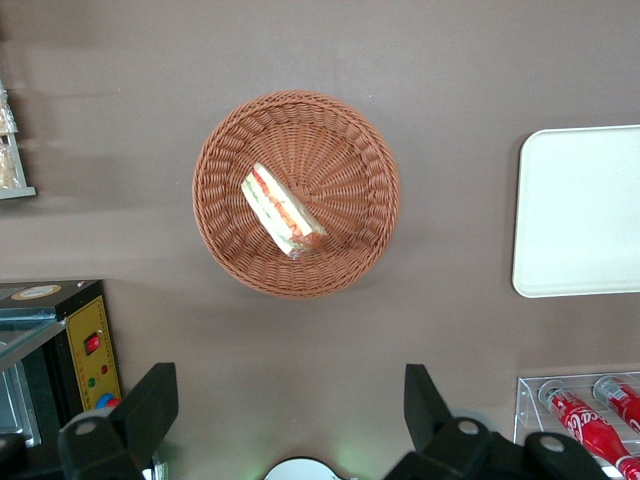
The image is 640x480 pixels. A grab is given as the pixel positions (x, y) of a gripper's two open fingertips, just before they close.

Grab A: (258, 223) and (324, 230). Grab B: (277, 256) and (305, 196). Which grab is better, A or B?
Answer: B

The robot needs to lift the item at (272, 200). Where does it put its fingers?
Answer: [[273, 248], [308, 206]]

